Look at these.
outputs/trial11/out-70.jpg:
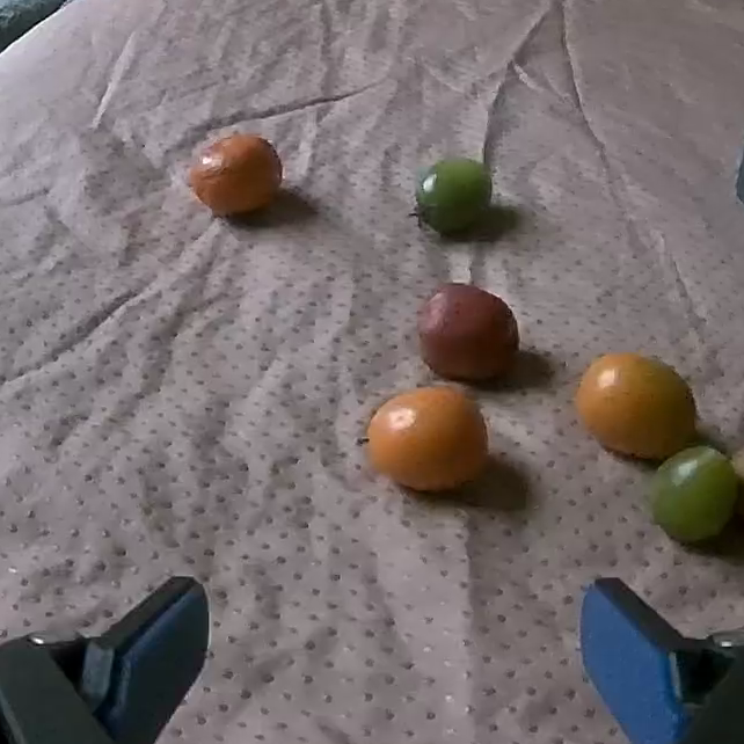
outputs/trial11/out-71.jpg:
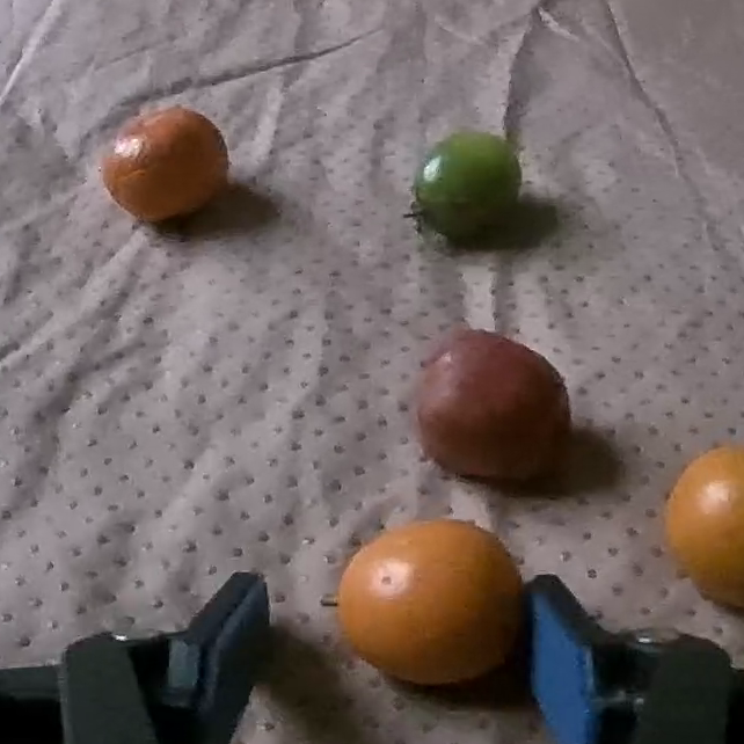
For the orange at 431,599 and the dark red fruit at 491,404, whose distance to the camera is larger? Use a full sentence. Checking the orange at 431,599 against the dark red fruit at 491,404, the farther from the camera turns out to be the dark red fruit.
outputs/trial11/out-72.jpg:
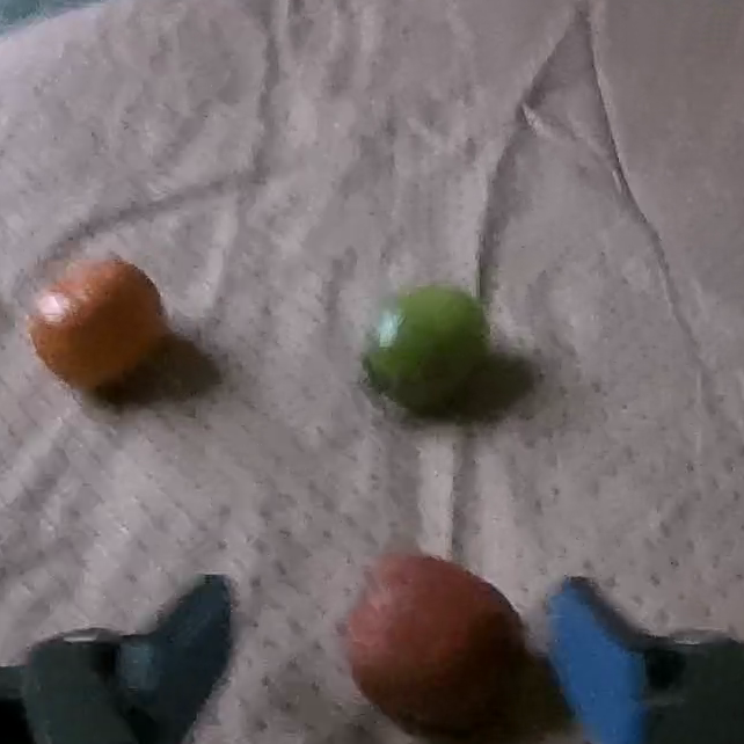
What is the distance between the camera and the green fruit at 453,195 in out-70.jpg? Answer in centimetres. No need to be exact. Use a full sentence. The green fruit at 453,195 in out-70.jpg has a depth from the camera of 36 cm.
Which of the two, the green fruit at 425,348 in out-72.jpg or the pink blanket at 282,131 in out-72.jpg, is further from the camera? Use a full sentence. For the green fruit at 425,348 in out-72.jpg versus the pink blanket at 282,131 in out-72.jpg, the deeper object is the pink blanket.
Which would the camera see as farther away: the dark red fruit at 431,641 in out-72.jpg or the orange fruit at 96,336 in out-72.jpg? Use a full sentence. Between the dark red fruit at 431,641 in out-72.jpg and the orange fruit at 96,336 in out-72.jpg, the one lying at greater depth is the orange fruit.
